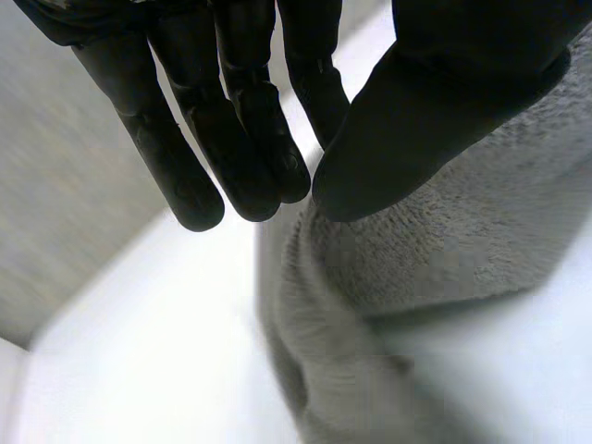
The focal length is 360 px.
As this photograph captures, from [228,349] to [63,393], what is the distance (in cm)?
27.3

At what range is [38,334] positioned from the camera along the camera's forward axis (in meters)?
0.625

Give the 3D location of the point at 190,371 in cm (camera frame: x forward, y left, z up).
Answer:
(33.6, 9.9, -13.6)

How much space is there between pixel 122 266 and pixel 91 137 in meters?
0.218

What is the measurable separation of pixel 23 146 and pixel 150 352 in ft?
1.291

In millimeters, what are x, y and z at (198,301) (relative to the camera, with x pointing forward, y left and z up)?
(409, 111, -86)

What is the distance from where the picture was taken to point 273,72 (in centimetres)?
70.6

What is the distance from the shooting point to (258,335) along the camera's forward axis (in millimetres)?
317

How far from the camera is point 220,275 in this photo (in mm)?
420

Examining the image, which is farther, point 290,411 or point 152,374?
point 152,374

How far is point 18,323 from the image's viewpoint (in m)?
0.609

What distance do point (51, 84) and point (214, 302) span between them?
43.5cm

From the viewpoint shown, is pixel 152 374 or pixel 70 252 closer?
pixel 152 374

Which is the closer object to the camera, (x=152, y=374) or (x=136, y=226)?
(x=152, y=374)

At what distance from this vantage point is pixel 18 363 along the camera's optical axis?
57.2 cm

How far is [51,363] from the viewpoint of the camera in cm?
52.3

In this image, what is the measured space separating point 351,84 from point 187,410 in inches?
21.25

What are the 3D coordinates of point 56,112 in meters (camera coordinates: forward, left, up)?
(0.554, 0.370, 0.174)

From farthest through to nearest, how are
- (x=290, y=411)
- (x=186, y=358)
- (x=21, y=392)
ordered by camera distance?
(x=21, y=392), (x=186, y=358), (x=290, y=411)

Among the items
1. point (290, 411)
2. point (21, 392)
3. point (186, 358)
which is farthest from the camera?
point (21, 392)

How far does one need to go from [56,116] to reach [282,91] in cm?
39.5

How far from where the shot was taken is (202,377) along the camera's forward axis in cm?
32.2

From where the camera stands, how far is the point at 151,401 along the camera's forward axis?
13.32 inches
